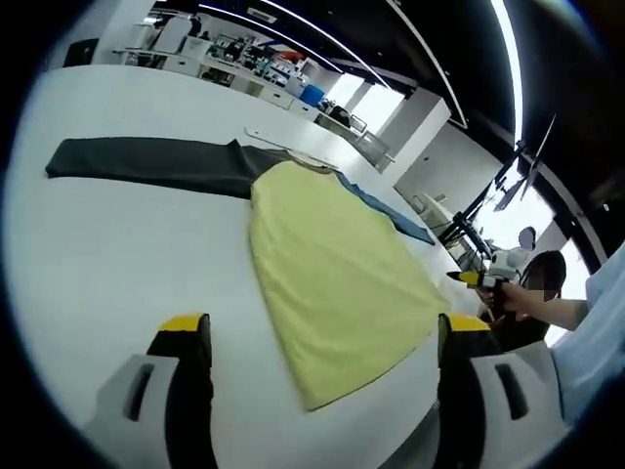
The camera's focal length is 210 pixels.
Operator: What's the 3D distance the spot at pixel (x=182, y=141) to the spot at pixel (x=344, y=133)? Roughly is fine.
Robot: 2.96 m
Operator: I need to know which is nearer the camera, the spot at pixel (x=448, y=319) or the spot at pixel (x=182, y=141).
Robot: The spot at pixel (x=448, y=319)
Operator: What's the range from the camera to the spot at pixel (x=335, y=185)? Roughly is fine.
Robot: 0.45 m
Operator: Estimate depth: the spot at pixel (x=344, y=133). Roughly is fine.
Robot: 2.85 m
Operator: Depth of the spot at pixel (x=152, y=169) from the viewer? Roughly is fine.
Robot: 0.18 m
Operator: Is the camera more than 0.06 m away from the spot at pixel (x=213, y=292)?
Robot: Yes
